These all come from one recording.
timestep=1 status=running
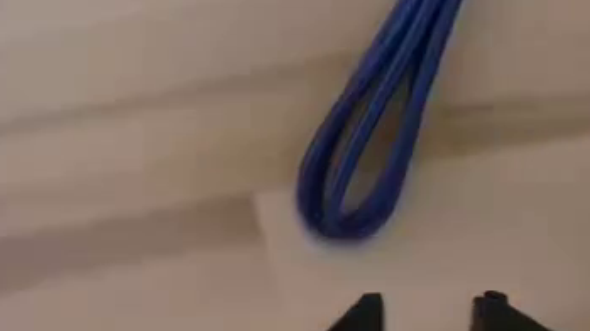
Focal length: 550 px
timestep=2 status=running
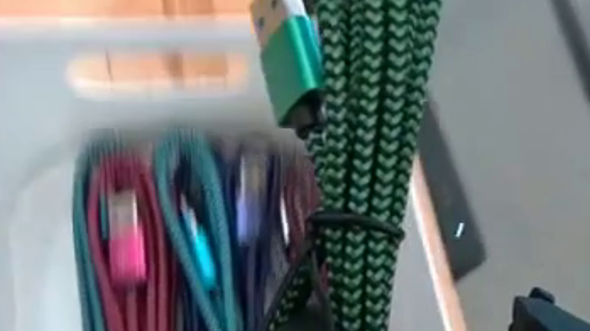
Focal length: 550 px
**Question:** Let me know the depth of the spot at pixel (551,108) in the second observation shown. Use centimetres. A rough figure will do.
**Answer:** It's about 131cm away.

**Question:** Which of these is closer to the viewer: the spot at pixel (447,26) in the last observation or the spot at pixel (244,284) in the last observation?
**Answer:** The closer one is the spot at pixel (244,284) in the last observation.

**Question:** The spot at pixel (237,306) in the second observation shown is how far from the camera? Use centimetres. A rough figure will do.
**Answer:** Looks like 20cm.

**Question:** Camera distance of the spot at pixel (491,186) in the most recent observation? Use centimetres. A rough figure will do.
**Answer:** About 118cm.

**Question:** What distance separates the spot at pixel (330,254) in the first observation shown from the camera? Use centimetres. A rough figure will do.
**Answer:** It's 15cm away.

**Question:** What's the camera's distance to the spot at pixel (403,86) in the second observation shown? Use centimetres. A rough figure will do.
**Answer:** About 8cm from the camera.

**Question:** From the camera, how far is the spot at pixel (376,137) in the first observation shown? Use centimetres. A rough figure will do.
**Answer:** That's 14cm.

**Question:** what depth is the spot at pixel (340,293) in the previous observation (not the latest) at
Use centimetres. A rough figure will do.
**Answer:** Somewhere near 15cm.

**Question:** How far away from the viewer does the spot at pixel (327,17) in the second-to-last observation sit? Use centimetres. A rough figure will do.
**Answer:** 14cm.

